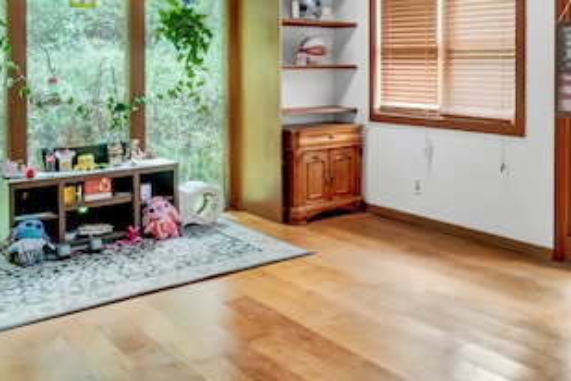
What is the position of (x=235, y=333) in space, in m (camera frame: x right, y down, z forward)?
(-0.24, 0.74, 3.66)

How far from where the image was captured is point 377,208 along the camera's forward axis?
6160 mm

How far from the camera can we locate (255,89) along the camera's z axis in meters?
6.08

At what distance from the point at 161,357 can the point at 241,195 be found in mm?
3175

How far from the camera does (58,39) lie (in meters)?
5.50

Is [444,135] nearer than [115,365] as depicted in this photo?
No

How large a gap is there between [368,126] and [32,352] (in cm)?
353

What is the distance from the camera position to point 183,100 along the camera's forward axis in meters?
6.17

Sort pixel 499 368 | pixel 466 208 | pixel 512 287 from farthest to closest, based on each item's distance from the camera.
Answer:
1. pixel 466 208
2. pixel 512 287
3. pixel 499 368

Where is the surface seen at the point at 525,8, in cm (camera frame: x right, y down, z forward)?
(173, -131, 456)

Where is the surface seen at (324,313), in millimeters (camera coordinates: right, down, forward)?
(232, 686, 3867)

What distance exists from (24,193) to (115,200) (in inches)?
24.2

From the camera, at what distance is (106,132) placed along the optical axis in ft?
19.1

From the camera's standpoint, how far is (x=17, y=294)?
4401 mm

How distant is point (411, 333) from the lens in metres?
3.52

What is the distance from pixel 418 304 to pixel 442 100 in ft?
6.96

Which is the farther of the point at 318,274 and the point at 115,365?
the point at 318,274

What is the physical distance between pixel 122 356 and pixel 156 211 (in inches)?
87.4

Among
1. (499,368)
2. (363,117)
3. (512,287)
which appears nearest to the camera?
(499,368)

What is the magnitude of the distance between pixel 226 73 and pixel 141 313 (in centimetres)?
297

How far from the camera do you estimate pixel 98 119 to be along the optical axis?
579 centimetres

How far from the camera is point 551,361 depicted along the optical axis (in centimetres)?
308

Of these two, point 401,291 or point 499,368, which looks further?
point 401,291
